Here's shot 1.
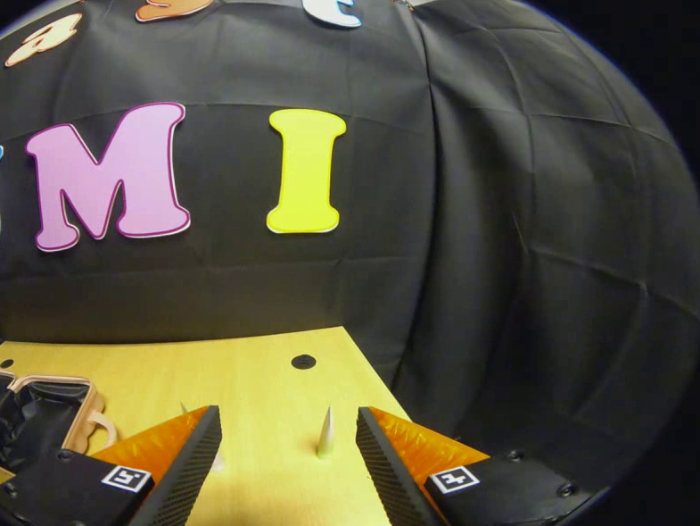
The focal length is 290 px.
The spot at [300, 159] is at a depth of 56 centimetres.
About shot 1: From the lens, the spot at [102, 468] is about 4 centimetres away.
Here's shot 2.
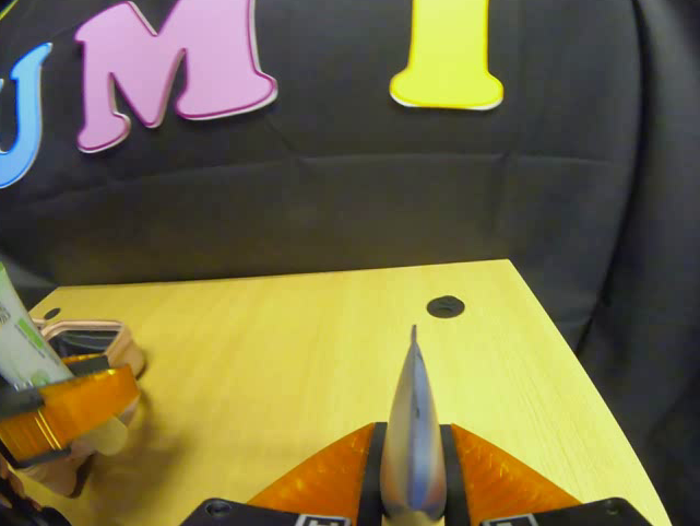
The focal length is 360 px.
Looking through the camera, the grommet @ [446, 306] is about 49 centimetres away.
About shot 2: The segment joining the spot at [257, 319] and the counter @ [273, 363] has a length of 12 centimetres.
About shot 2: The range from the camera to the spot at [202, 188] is 51 centimetres.
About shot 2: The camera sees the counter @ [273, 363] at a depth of 42 centimetres.
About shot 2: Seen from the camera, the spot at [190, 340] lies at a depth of 48 centimetres.
